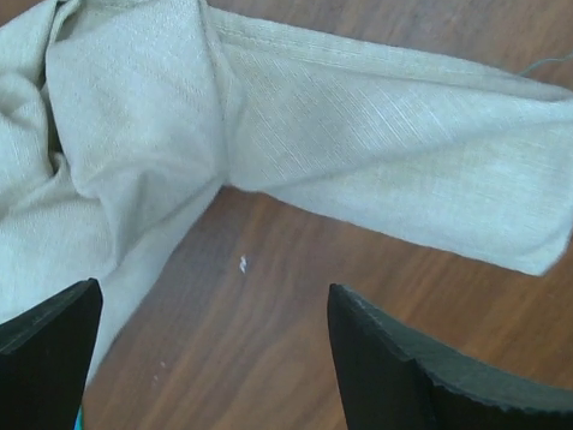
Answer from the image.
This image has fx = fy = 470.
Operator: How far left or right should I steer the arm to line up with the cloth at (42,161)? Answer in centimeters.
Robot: left: 6.9
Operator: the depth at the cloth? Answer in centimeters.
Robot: 18.4
